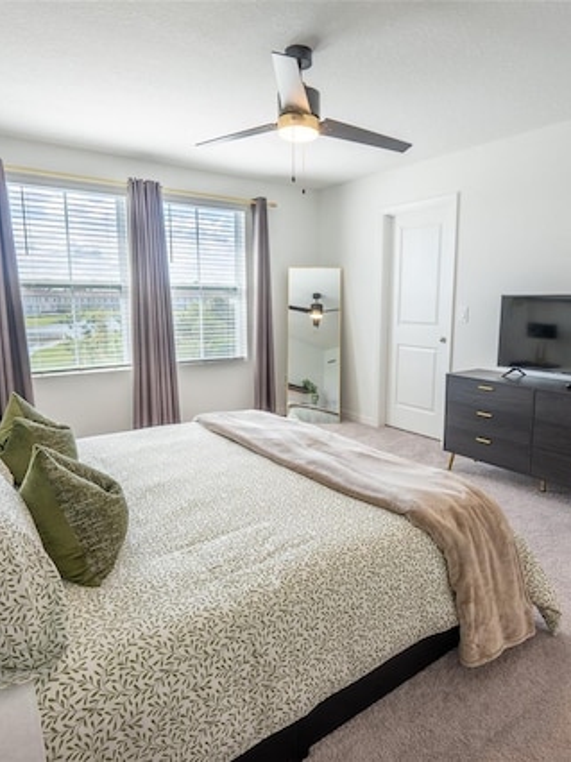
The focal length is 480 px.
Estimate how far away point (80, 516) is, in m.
1.305
